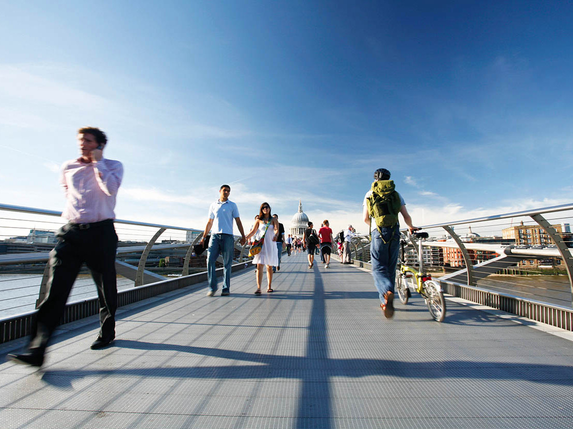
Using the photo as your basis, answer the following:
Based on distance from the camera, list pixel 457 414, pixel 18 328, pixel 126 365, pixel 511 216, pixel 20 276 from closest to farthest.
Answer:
1. pixel 457 414
2. pixel 126 365
3. pixel 18 328
4. pixel 511 216
5. pixel 20 276

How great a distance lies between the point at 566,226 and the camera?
9.71 ft

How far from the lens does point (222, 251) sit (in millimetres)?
4731

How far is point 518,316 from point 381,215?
5.65 ft

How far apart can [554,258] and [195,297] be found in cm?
445

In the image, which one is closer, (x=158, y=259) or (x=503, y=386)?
(x=503, y=386)

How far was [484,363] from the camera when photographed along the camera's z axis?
6.42ft

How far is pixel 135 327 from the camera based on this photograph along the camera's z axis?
2825mm

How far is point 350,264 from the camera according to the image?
39.2 ft

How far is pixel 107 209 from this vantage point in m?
2.23

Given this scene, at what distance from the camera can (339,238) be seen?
492 inches

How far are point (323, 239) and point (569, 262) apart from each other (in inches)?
292

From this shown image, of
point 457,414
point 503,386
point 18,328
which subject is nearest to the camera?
point 457,414

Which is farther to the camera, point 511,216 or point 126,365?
point 511,216

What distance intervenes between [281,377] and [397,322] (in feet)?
5.61

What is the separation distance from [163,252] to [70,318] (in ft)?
8.32

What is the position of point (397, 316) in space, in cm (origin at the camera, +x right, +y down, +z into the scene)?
(122, 112, 330)

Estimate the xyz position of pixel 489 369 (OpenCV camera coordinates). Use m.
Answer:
(1.25, 0.96, 1.86)

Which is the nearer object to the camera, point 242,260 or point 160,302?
point 160,302

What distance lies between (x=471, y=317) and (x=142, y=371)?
308 cm

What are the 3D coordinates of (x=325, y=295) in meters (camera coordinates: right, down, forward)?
(0.59, 1.23, 4.56)

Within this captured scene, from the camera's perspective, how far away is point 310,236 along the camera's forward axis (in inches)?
417

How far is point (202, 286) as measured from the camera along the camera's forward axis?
18.6ft
